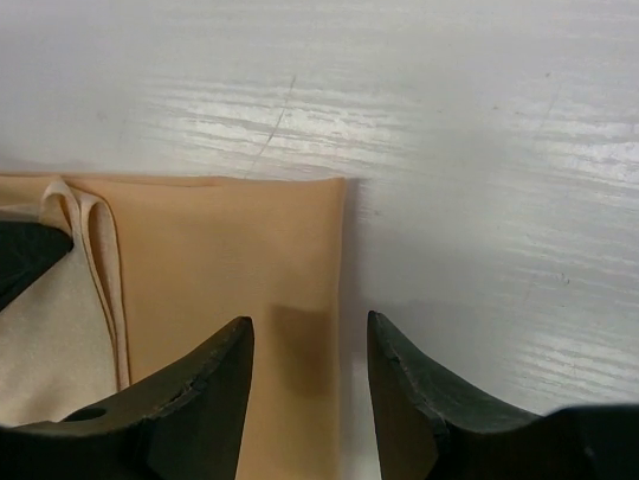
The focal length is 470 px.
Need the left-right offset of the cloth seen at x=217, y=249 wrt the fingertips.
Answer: Left 1.4 inches.
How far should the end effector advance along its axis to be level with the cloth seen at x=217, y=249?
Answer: About 1.4 inches.
